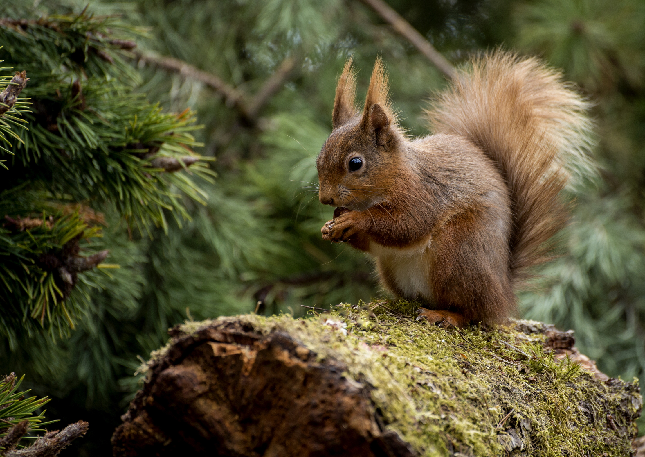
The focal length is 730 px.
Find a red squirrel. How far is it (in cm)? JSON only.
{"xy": [455, 184], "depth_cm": 45.0}
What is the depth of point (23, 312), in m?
0.385
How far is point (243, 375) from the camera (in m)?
0.316
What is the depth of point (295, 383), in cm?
30.9
